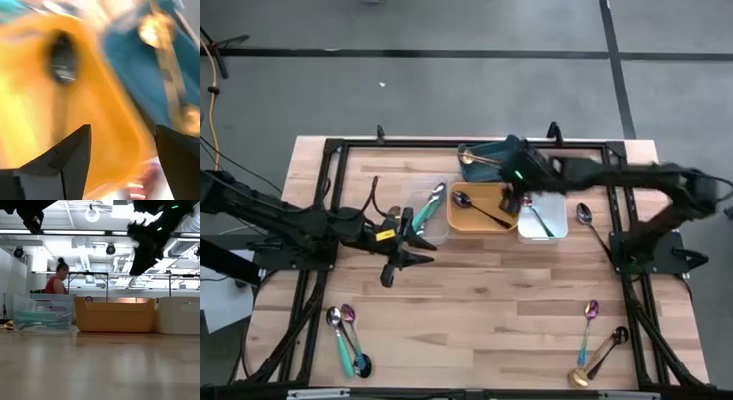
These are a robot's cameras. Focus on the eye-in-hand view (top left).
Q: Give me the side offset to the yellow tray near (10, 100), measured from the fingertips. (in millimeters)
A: 147 millimeters left or so.
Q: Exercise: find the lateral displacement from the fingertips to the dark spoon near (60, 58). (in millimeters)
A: 72 millimeters left, roughly.
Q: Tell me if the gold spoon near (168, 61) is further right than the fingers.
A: Yes.
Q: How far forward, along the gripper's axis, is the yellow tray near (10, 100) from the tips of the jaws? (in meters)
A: About 0.137 meters, forward only.
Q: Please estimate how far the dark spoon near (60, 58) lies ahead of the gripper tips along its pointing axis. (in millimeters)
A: Estimated 140 millimeters.
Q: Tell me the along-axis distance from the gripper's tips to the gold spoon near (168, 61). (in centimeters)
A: 20.3 centimeters in the pointing direction.
